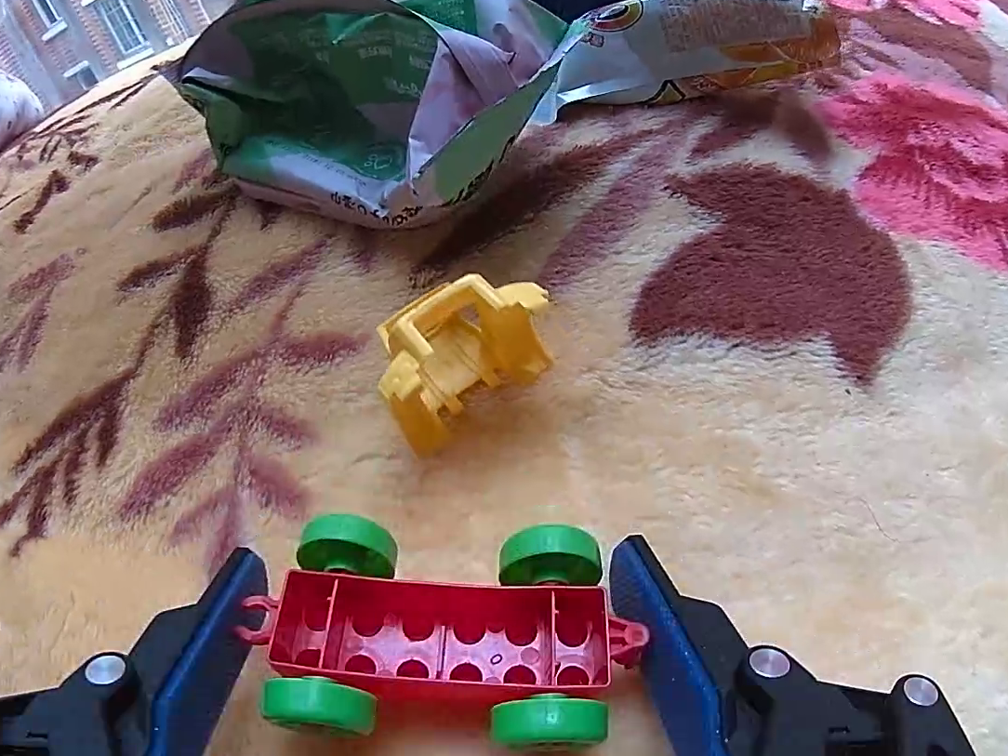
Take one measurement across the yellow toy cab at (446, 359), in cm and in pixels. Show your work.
Real size: about 4.6 cm
Edges: (386, 403), (544, 290)
Size in pixels = sqrt((544 - 386)^2 + (403 - 290)^2) = 194 px
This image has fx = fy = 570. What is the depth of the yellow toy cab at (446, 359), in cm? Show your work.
Distance from the camera = focal length * real size / size in pixels = 570 * 4.6 / 194 = 13.5 cm
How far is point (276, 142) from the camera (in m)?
0.21
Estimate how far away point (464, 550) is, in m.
0.13
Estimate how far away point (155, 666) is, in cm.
7.4
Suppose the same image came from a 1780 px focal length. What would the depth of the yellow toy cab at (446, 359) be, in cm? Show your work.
Distance from the camera = focal length * real size / size in pixels = 1780 * 4.6 / 194 = 42.2 cm
